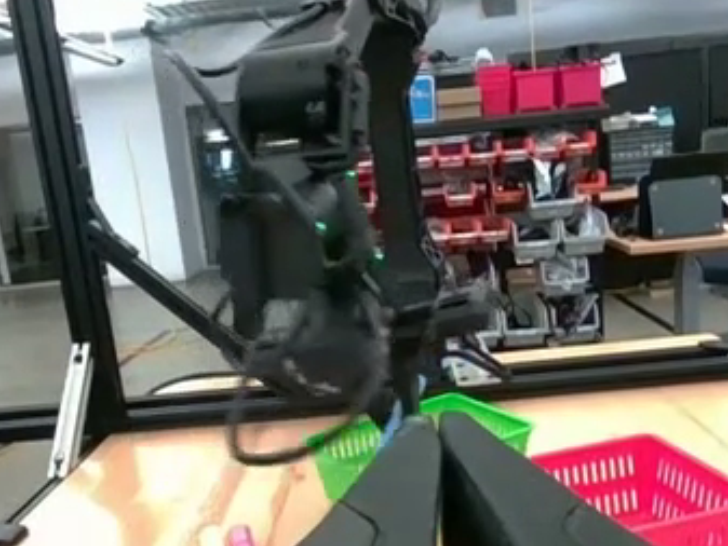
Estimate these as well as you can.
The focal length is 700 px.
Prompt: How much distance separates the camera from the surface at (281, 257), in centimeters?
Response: 41.2

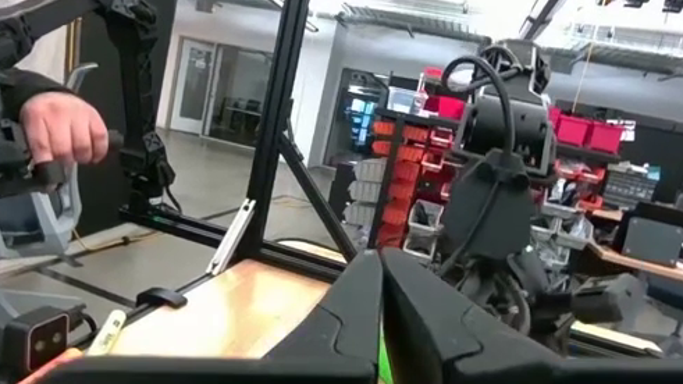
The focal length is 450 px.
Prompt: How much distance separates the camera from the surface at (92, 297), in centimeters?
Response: 214.2

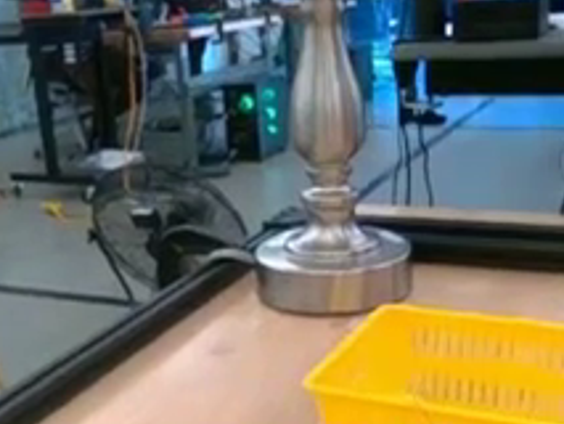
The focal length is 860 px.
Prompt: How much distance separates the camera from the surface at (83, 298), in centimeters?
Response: 317.7

